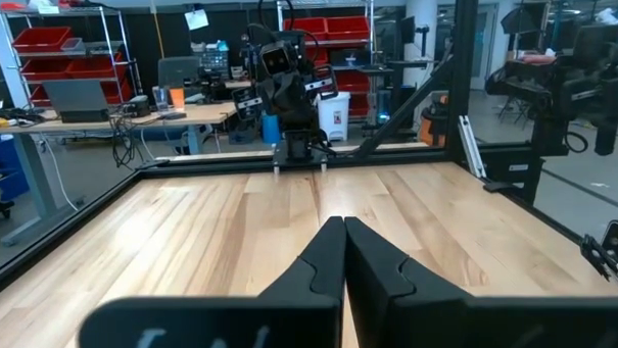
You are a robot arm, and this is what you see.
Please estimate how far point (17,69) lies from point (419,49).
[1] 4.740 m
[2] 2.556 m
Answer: 1
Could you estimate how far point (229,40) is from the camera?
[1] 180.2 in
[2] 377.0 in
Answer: 1
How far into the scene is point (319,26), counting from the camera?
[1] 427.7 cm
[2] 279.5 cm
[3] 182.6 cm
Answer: 1
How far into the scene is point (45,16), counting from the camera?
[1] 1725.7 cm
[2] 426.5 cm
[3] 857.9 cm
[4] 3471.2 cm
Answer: 2
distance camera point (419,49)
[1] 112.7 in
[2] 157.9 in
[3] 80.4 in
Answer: 2
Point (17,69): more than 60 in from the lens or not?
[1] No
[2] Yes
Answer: 2
